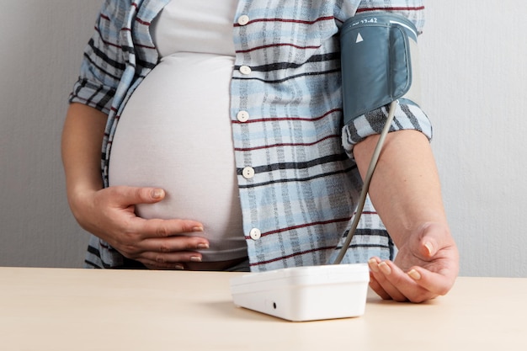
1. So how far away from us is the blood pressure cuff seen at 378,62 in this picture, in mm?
1388 millimetres
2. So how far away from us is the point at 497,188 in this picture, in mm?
1759 millimetres
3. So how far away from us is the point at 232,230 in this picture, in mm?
1438 millimetres
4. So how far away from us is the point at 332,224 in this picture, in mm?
1454 millimetres
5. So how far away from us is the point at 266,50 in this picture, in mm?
1467 millimetres
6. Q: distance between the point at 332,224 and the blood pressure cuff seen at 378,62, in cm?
24.8 centimetres
